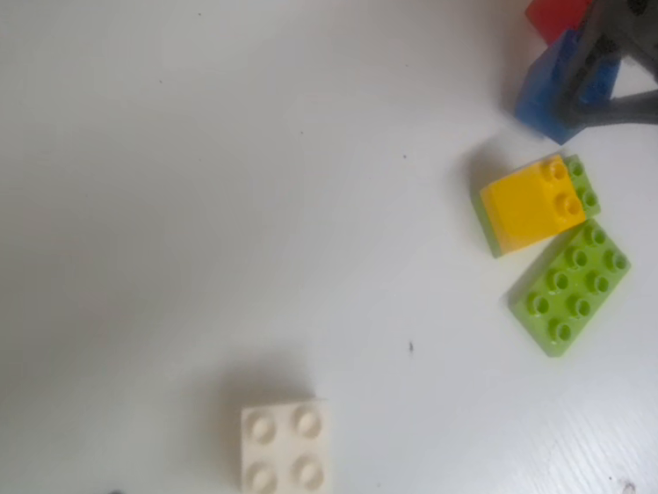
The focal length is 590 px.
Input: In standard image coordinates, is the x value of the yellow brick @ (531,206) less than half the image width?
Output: No
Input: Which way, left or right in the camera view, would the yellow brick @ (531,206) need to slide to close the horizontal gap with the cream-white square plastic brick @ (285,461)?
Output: Left
